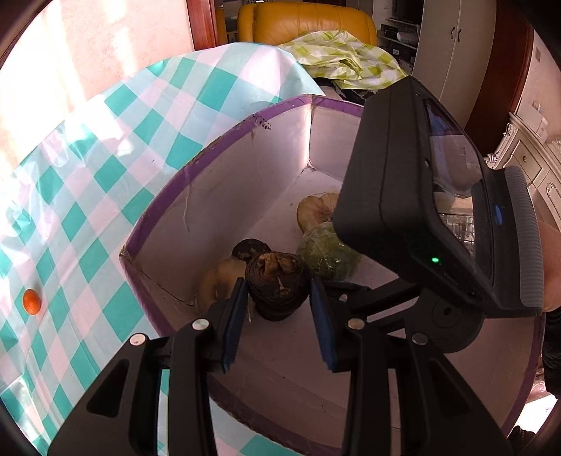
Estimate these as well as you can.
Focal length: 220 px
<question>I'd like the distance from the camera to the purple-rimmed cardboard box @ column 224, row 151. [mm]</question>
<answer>166 mm</answer>
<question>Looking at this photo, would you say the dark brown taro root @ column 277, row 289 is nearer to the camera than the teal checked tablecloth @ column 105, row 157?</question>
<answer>yes</answer>
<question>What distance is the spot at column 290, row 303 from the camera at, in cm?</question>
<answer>11.1 cm</answer>
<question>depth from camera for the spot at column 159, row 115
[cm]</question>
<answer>29.5 cm</answer>
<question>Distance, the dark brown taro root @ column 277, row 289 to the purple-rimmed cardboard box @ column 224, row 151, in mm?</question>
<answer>120 mm</answer>
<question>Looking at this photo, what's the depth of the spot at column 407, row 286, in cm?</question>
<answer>10.3 cm</answer>
